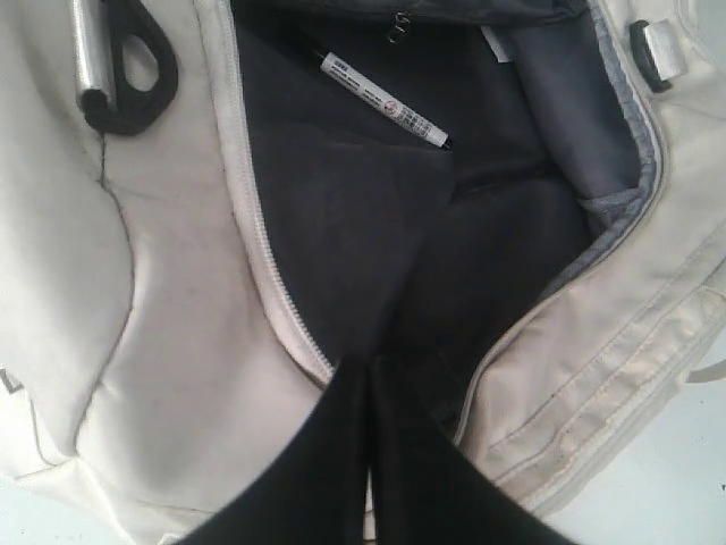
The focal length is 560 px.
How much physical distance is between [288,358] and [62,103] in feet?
0.30

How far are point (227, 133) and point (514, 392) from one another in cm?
15.4

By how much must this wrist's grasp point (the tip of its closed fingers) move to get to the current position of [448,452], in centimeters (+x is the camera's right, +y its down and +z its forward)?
(1.1, -0.3, -3.9)

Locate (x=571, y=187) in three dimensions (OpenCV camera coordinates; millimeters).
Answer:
(147, -41, 393)

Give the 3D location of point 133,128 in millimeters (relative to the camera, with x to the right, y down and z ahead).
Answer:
(-66, -34, 162)

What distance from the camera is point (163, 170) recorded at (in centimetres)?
16.8

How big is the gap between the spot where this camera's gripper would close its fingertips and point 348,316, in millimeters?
161

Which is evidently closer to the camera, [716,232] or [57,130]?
[57,130]

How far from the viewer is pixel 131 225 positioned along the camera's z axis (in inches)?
5.83

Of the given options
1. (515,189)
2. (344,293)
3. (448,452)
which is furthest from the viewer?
(515,189)

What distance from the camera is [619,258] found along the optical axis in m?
0.30

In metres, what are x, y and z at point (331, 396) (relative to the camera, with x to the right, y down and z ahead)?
(-0.005, 0.026, 0.096)

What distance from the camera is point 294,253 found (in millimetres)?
265

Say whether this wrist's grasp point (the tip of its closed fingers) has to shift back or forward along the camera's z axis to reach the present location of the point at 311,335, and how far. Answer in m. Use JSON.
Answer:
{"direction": "forward", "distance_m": 0.044}

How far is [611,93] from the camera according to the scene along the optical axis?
14.69 inches

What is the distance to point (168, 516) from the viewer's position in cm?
14.5

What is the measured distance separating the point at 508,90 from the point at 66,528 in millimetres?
372

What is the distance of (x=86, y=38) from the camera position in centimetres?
15.2

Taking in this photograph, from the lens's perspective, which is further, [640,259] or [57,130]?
[640,259]

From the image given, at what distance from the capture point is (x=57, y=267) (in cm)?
12.9

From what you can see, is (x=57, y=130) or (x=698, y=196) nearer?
(x=57, y=130)

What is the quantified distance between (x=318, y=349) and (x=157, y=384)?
45 mm

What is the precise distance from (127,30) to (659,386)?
262 millimetres

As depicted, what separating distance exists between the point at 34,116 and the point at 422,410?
0.383 feet

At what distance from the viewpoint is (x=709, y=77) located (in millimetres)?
353

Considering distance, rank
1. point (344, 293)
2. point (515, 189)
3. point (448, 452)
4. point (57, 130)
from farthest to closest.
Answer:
1. point (515, 189)
2. point (344, 293)
3. point (57, 130)
4. point (448, 452)

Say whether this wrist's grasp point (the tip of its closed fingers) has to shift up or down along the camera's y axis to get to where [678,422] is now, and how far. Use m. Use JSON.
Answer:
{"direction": "down", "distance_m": 0.086}
